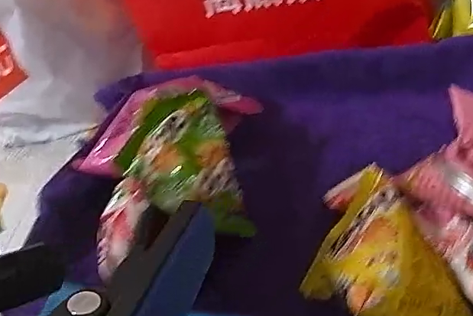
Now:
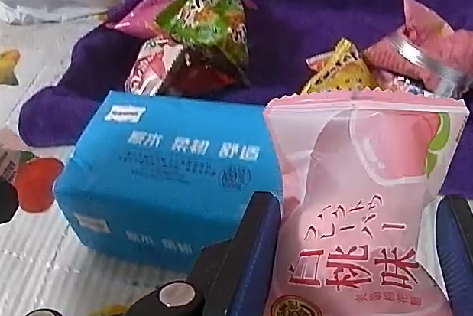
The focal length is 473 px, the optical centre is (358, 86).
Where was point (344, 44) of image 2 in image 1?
[372, 176]
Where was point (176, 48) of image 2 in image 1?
[140, 204]
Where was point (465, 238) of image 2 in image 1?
on the gripper
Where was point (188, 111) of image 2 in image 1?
out of view
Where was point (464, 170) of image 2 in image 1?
out of view
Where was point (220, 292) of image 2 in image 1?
on the gripper
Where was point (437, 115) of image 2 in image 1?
moved
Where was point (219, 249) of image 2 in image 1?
on the gripper
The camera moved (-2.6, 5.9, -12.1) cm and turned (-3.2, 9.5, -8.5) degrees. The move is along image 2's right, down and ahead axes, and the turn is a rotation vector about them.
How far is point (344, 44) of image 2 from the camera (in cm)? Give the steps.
Same point in image 1: (372, 176)
Lens distortion: small
With the camera's turn undone = (372, 176) rotated by (3.2, -9.5, 8.5) degrees = (282, 145)
Parallax in y = 145 − 44 = 101 px
Pixels from centre = 145 − 86 = 59 px
Depth = (focal length × move down − pixels from centre × move ahead) ÷ parallax = (473 × 5.9 − 59 × (-12.1)) ÷ 101 = (2790.7 − (-713.9)) ÷ 101 = 3504.6 ÷ 101 = 34.7 cm
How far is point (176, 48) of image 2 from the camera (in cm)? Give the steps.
Same point in image 1: (140, 204)
Lens distortion: too large to triangulate
Depth by eye ≈ 32.5 cm
